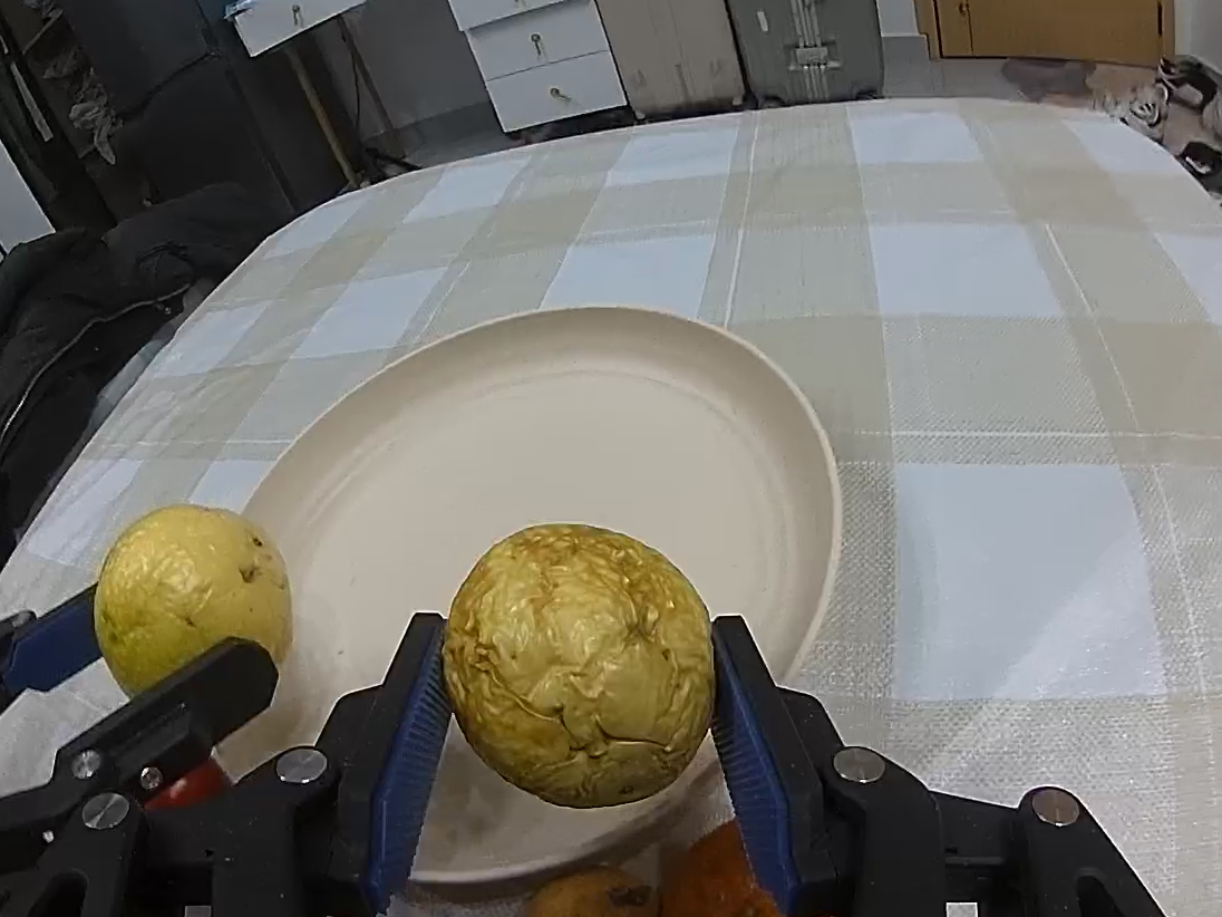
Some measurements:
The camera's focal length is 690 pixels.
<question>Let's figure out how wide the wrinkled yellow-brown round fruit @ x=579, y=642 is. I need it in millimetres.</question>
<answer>About 43mm.</answer>
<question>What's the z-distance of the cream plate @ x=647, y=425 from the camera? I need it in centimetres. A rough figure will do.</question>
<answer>It's about 23cm away.</answer>
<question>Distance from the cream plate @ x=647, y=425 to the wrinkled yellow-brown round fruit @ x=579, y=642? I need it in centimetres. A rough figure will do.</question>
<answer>roughly 14cm</answer>
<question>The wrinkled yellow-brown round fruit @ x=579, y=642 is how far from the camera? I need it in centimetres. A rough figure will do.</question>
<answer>It's 10cm away.</answer>
